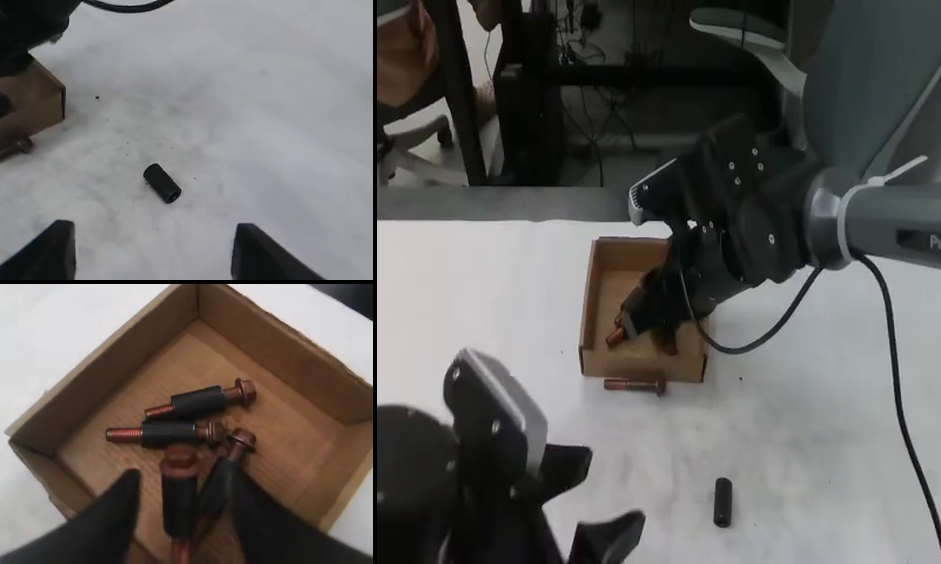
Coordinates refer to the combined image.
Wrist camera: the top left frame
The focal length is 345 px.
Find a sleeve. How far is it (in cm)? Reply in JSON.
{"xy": [162, 183], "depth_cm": 30.0}
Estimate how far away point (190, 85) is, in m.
0.420
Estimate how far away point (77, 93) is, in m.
0.385
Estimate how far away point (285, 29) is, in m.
0.547
